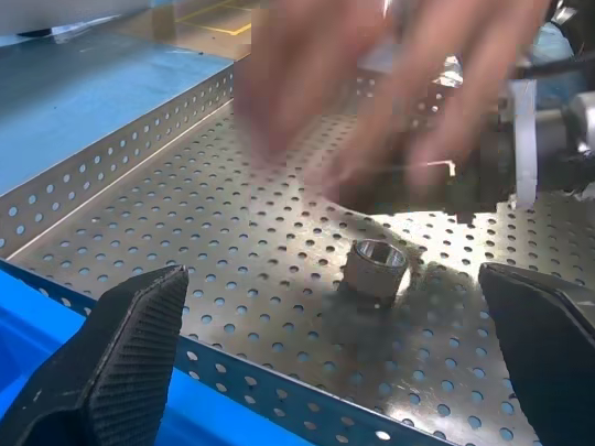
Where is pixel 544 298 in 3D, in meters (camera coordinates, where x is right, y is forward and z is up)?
(0.045, 0.079, -0.014)

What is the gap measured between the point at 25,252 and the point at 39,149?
14.8 centimetres

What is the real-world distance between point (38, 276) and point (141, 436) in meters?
0.166

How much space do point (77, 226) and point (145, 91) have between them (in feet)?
0.828

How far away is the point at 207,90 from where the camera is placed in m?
0.468

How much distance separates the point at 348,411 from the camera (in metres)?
0.177

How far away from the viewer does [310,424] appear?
19.2 centimetres

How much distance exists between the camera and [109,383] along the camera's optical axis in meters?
0.063

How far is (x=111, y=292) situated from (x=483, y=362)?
0.215m

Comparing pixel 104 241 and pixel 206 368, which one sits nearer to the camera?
pixel 206 368

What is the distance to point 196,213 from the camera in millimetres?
332

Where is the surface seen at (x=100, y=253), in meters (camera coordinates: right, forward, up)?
(-0.132, 0.287, -0.021)

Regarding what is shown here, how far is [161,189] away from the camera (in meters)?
0.354

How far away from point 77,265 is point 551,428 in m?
0.274

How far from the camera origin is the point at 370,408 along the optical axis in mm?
209

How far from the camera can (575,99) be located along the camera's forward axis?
0.745ft

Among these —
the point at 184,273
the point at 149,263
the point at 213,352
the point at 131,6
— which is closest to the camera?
the point at 184,273

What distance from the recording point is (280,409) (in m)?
0.194

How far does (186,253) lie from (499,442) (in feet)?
0.689

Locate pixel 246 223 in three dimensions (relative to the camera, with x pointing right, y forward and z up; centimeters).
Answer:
(-3.8, 32.6, 0.0)

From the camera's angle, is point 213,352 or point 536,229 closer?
point 213,352

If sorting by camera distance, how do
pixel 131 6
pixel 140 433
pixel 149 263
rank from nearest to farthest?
1. pixel 140 433
2. pixel 149 263
3. pixel 131 6
